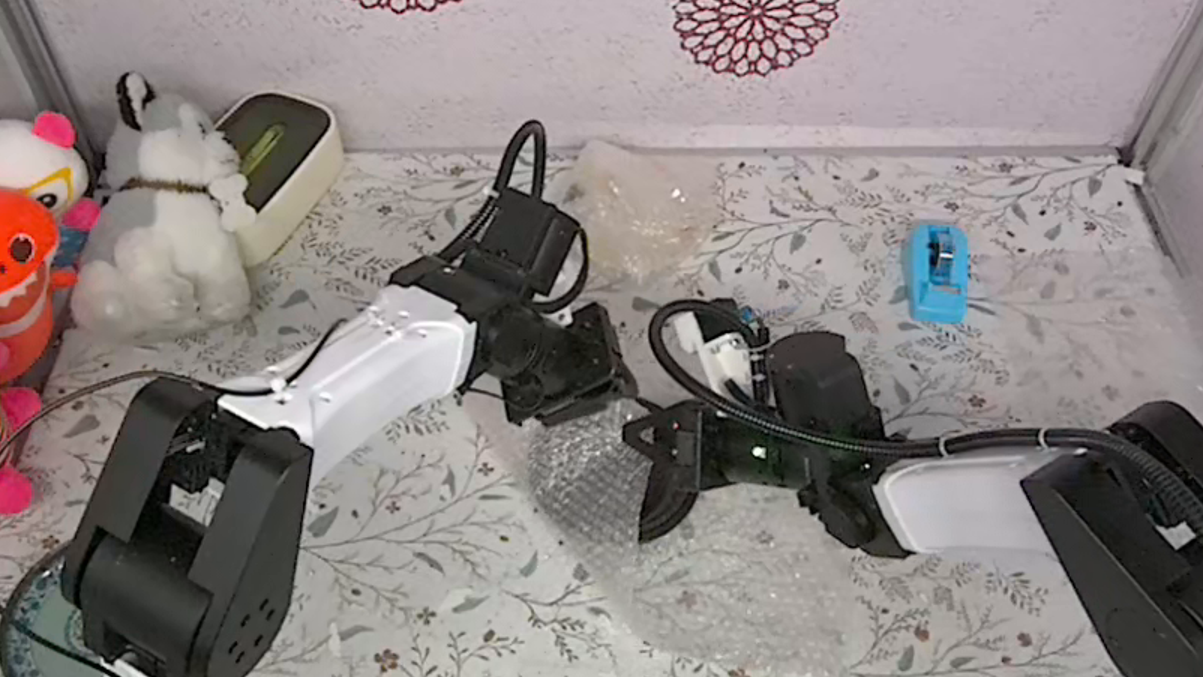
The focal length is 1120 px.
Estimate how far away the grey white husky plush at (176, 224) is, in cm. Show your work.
Edge pixels: (152, 334), (200, 114)
Actual size ≈ 20.8 cm
Size in the image = sqrt((200 - 152)^2 + (334 - 114)^2) = 225 px
Depth = focal length * actual size / size in the image = 1120 * 20.8 / 225 = 103.5 cm
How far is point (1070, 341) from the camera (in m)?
1.088
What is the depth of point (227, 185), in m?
1.053
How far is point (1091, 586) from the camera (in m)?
0.542
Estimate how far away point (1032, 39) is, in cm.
117.6
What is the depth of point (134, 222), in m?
1.015
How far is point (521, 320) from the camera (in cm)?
73.6
